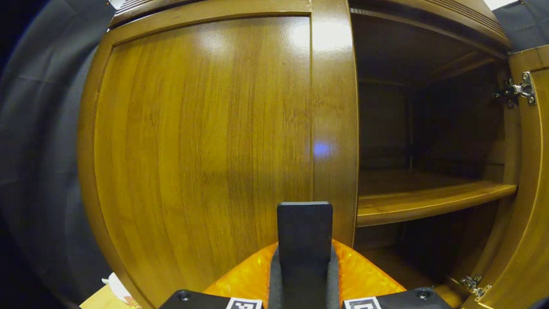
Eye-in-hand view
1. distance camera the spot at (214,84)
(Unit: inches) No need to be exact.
6 inches or so.
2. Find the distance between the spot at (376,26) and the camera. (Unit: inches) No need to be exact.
Somewhere near 7 inches.
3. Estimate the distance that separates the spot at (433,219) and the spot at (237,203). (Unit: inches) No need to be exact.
Roughly 18 inches in a straight line.
